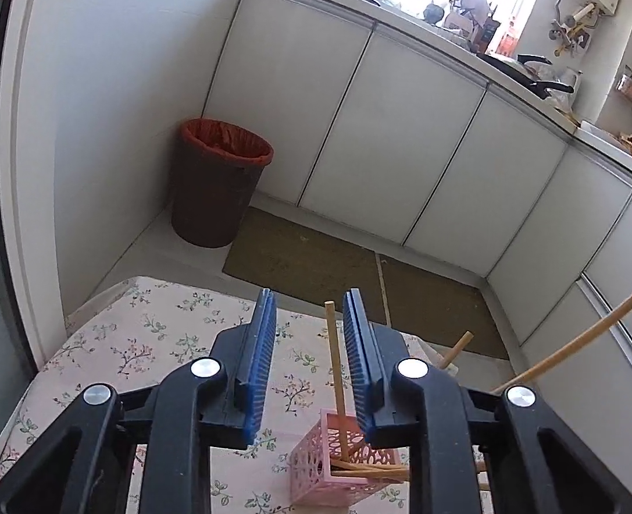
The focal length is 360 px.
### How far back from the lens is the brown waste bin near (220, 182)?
About 34.2 inches

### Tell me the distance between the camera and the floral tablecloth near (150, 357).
About 15.3 inches

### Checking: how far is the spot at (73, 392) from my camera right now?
About 12.0 inches

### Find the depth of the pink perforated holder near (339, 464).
About 12.0 inches

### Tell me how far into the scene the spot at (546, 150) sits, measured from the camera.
About 40.5 inches

